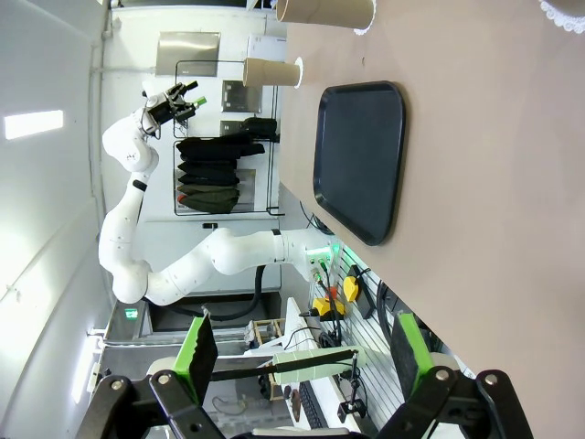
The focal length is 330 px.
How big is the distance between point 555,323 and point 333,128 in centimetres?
57.3

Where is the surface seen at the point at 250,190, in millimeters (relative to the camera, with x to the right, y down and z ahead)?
(-586, -519, 4459)

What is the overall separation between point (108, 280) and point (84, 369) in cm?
146.9

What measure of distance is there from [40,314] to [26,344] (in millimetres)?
372

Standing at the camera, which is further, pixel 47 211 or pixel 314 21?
pixel 47 211

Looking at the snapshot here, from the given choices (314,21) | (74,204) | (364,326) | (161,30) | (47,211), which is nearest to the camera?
(314,21)

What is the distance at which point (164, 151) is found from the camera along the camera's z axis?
402.6 cm

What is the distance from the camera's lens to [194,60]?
12.382ft

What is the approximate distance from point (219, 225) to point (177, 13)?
9.823 ft

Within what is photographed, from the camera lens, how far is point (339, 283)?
1.024 metres

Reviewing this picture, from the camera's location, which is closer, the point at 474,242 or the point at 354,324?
the point at 474,242

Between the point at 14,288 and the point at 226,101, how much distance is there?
10.844 feet

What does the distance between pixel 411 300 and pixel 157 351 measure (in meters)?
3.595

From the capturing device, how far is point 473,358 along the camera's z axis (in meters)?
0.316

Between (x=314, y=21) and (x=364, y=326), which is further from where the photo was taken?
(x=364, y=326)

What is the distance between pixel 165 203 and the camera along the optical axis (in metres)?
4.240

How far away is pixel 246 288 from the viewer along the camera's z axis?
460.9 cm

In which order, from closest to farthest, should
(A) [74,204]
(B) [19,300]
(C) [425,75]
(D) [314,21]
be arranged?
(C) [425,75]
(D) [314,21]
(B) [19,300]
(A) [74,204]

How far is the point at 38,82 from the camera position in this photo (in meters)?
2.042

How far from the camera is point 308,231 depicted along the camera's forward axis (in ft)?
3.506

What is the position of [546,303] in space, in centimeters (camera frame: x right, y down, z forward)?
(22.6, 6.7, 23.1)

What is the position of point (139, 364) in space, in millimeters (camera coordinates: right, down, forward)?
(-1707, 1494, 3176)

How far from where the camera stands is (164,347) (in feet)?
11.088
